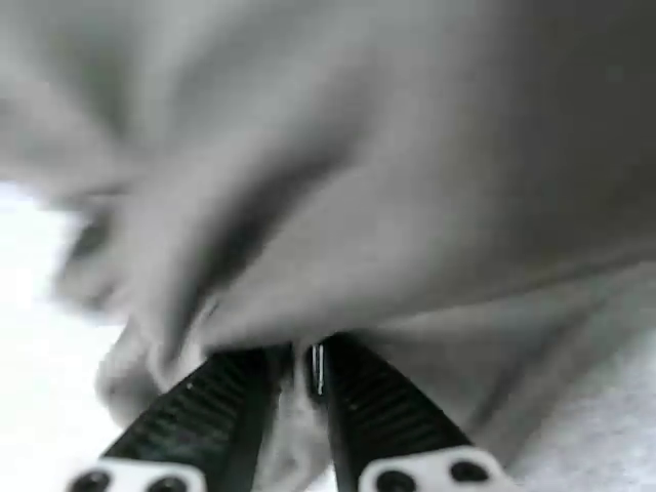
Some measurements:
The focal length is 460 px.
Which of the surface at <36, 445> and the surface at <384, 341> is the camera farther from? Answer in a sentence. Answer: The surface at <36, 445> is the more distant one.
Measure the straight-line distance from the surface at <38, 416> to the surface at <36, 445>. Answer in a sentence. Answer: I'd say 1.8 cm.
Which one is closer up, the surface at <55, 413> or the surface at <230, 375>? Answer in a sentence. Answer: The surface at <230, 375> is nearer.
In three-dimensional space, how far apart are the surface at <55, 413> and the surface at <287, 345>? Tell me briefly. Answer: Best guess: 8.8 cm.
